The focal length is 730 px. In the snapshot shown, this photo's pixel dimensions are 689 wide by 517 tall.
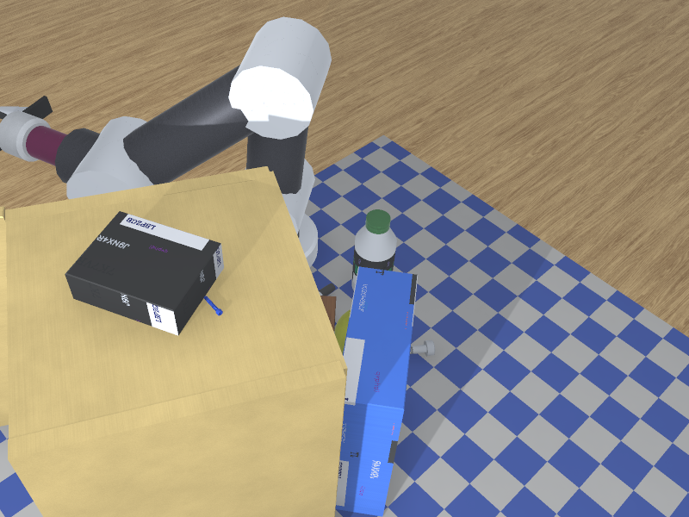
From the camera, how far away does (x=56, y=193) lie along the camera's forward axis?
1975mm

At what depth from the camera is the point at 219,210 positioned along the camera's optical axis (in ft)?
2.044

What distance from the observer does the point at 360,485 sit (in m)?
0.719

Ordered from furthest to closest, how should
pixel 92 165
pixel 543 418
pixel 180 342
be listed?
pixel 543 418 > pixel 92 165 > pixel 180 342

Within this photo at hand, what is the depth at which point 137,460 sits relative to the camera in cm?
51.0

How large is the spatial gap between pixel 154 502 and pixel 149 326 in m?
0.140

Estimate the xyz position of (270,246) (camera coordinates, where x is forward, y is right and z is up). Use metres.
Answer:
(0.598, -0.060, 0.010)

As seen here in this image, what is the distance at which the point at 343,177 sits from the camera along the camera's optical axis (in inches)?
44.28

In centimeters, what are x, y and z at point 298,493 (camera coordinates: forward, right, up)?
(62.8, -4.0, -20.1)

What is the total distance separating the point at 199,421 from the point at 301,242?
0.500 metres

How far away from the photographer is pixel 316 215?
1064 mm

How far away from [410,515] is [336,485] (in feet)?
0.540

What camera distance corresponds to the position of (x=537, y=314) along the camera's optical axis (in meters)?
0.958

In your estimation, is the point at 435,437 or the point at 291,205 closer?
the point at 435,437

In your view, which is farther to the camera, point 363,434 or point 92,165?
point 92,165

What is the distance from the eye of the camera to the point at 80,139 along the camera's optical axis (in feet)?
2.765

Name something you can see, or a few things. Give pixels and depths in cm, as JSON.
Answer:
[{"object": "bolt", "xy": [424, 348], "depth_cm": 89.7}, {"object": "bottle", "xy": [375, 244], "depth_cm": 89.5}, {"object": "box", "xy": [375, 386], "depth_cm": 62.1}]

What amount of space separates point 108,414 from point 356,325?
0.248 meters
